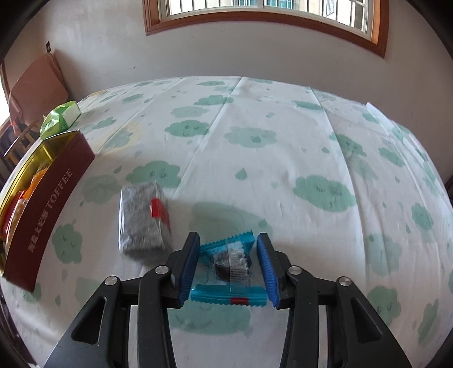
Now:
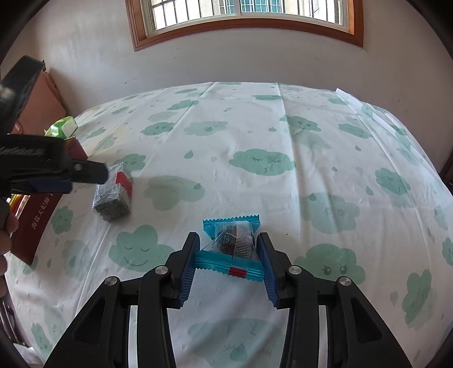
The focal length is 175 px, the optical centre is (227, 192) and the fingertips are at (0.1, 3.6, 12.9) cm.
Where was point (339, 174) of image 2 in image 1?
[387, 211]
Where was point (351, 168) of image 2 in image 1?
[395, 204]
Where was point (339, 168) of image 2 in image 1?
[387, 203]
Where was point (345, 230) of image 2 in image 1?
[393, 271]
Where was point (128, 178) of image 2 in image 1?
[164, 204]
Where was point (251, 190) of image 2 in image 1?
[321, 231]
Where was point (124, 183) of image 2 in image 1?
[164, 216]
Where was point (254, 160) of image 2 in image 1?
[318, 191]
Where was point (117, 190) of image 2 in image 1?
[158, 231]
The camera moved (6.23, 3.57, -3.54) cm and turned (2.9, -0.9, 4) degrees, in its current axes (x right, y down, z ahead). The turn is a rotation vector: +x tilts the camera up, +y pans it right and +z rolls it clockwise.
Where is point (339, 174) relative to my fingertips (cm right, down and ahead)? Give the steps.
Same point in image 1: (387, 211)
Lens distortion: too large to triangulate
Estimated depth ≈ 16.7 cm
Right of the camera ≈ 12.6 cm
Down from the camera ≈ -1.9 cm
From the fingertips = (right, down, depth) - fingertips = (12.6, -1.9, 16.7) - (0.1, 3.6, 12.9) = (12.5, -5.5, 3.8) cm
Between the fingers? no
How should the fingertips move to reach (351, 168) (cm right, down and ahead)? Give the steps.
Same point in image 1: (395, 204)
Lens distortion: too large to triangulate
Estimated depth ≈ 17.1 cm
Right of the camera ≈ 15.0 cm
Down from the camera ≈ -2.8 cm
From the fingertips = (right, down, depth) - fingertips = (15.0, -2.8, 17.1) - (0.1, 3.6, 12.9) = (14.9, -6.4, 4.2) cm
Between the fingers? no
